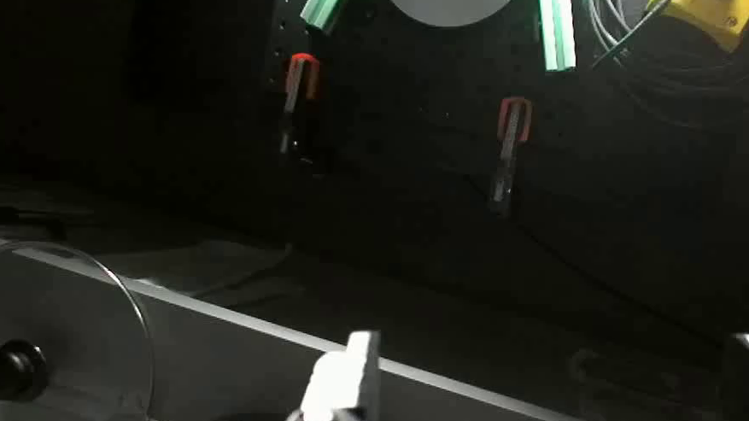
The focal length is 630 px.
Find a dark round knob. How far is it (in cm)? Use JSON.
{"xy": [13, 367], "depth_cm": 55.8}
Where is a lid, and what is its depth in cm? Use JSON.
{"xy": [32, 414], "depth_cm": 64.6}
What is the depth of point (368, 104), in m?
0.59
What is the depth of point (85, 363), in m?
0.63
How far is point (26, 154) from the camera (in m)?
0.93
